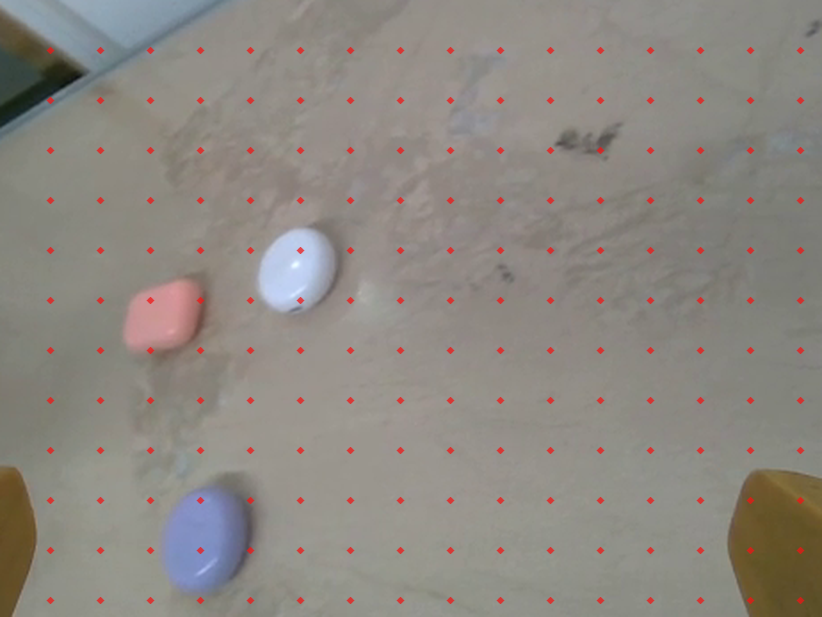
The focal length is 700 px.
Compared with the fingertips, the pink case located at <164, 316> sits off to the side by fourteen centimetres left.
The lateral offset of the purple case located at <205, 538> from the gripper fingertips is eight centimetres left.
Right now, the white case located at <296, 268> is twenty-nine centimetres from the gripper tips.
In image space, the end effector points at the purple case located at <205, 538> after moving down.
